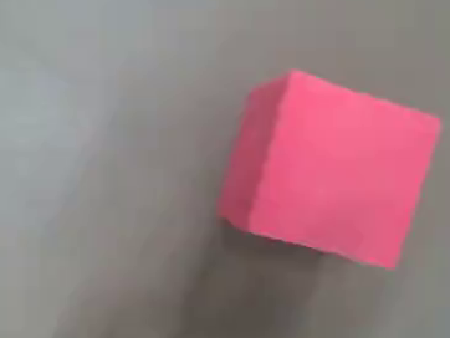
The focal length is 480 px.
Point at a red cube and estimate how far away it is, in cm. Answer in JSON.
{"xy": [330, 169], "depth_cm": 17.3}
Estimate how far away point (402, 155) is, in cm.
17.6
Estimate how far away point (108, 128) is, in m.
0.218
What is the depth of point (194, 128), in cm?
22.4
